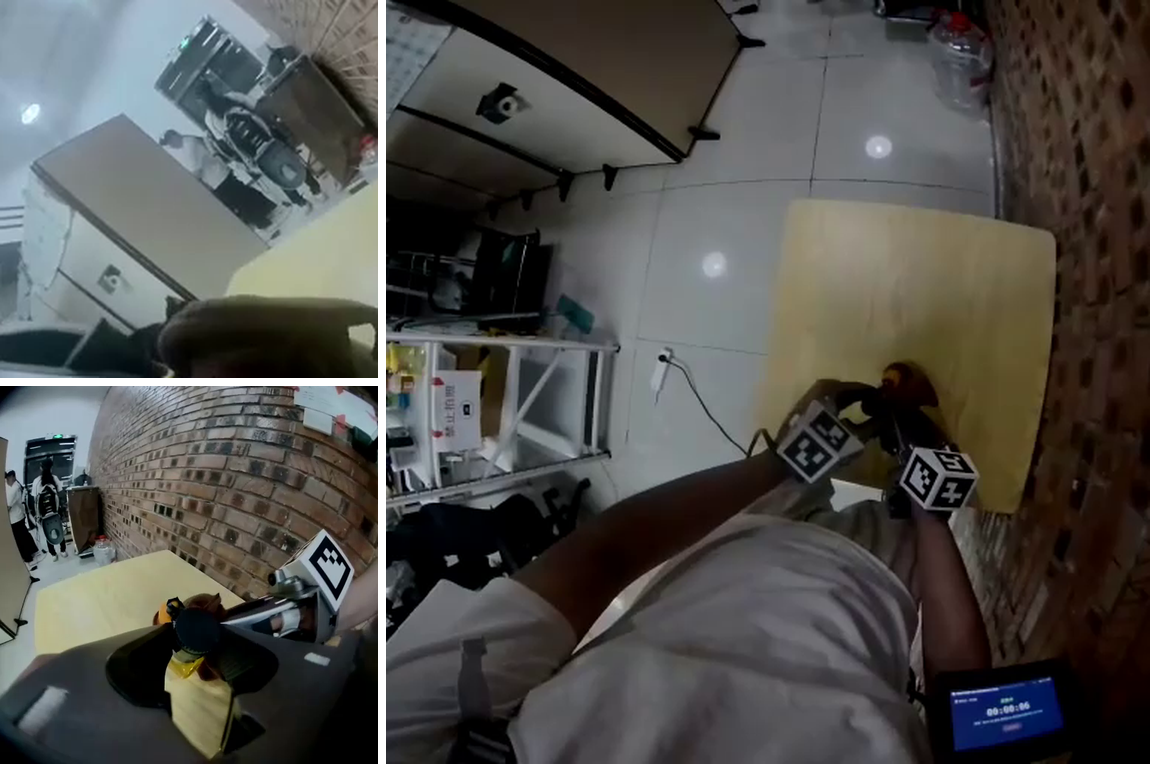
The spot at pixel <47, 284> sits 7.8 feet from the camera.
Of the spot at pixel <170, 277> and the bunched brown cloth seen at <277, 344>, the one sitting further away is the spot at pixel <170, 277>.
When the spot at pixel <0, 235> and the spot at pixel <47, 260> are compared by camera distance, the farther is the spot at pixel <0, 235>.
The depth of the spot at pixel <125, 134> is 7.1 feet.
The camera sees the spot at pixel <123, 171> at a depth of 6.3 feet.
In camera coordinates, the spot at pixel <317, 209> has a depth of 7.5 feet.
